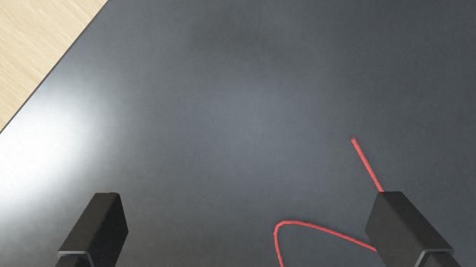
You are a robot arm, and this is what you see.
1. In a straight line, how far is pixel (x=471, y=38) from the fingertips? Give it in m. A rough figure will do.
About 0.19 m
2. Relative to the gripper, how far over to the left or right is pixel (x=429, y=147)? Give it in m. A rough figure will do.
0.16 m right
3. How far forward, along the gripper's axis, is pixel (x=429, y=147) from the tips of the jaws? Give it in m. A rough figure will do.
About 0.10 m
